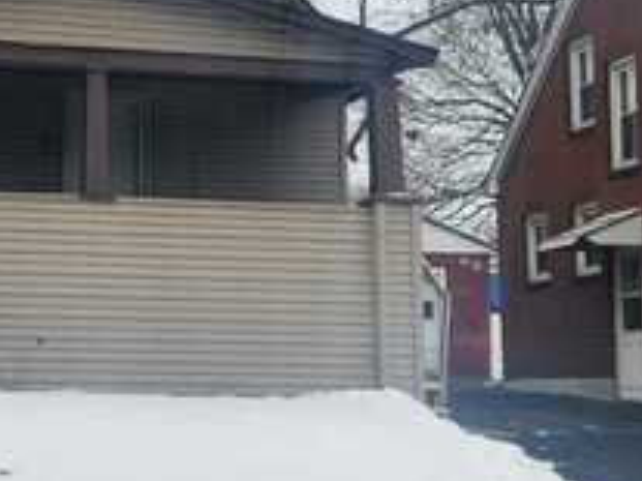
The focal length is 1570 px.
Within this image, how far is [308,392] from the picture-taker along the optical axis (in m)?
14.7

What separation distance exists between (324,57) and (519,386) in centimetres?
1113

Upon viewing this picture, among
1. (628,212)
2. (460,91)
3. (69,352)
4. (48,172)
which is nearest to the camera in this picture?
(69,352)

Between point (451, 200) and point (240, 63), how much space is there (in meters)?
23.0

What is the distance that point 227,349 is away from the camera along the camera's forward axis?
14520 mm

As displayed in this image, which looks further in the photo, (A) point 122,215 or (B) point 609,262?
(B) point 609,262

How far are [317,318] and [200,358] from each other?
1.21 metres

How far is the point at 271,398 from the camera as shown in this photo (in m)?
14.3

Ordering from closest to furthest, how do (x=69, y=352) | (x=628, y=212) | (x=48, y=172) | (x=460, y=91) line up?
(x=69, y=352) → (x=48, y=172) → (x=628, y=212) → (x=460, y=91)

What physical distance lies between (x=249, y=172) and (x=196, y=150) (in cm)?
66

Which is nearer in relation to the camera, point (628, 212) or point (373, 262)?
point (373, 262)

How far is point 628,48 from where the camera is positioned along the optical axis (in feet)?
73.9

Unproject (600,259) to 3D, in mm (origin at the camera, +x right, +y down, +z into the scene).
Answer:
(3896, 254, 23187)

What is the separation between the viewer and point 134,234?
14.4 m

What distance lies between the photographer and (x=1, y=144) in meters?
17.1

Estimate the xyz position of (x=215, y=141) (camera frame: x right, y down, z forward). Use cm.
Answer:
(-121, -114, 1807)

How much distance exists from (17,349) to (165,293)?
58.1 inches

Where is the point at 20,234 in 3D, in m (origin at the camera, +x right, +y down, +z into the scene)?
(-2.70, -0.05, 13.99)

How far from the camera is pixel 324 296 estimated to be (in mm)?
14927

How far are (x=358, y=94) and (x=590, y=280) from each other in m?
7.17

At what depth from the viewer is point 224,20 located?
14946 mm

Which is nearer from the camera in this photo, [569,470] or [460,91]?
[569,470]

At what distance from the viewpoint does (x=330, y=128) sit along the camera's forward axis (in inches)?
724
